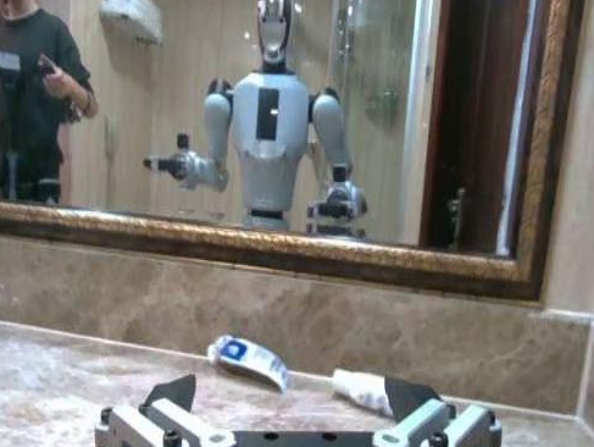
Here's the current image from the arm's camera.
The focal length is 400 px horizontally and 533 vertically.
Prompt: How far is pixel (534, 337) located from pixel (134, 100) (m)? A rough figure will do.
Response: 2.5 meters

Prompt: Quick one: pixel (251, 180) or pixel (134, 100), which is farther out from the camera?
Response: pixel (134, 100)

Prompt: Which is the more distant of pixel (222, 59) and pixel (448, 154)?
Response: pixel (222, 59)

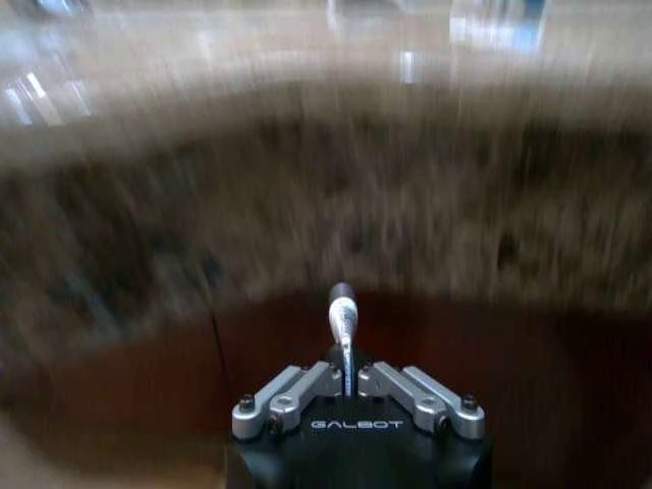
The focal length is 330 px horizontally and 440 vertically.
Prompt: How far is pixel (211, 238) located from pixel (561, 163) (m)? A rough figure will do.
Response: 0.4 meters

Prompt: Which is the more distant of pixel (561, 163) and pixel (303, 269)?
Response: pixel (303, 269)

